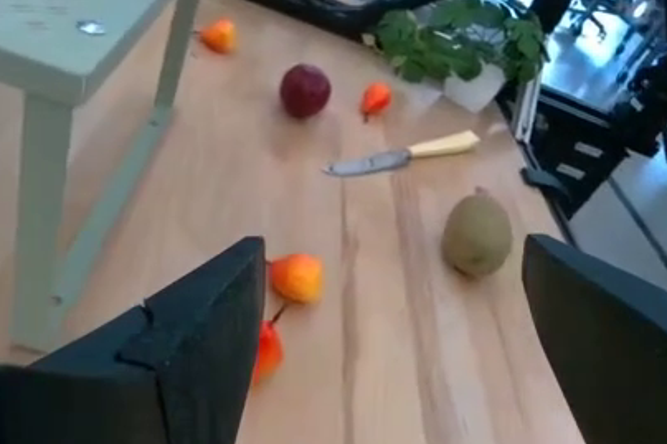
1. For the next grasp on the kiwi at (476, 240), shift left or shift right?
Right.
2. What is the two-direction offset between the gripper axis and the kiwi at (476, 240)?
86 millimeters right, 131 millimeters down.
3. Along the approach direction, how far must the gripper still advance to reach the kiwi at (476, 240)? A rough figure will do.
249 millimeters.
